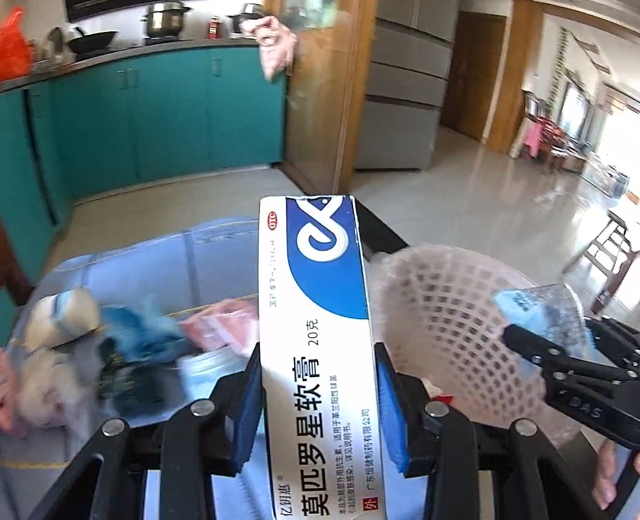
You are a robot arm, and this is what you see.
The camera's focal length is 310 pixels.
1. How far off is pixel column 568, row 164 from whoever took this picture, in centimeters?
339.9 centimeters.
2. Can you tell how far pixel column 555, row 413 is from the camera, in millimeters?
217 millimeters.
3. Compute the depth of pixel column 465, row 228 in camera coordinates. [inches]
59.6 inches.
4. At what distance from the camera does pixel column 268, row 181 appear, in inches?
63.7 inches.
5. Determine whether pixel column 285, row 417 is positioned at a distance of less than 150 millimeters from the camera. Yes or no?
Yes.
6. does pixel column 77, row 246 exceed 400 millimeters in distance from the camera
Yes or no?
Yes.
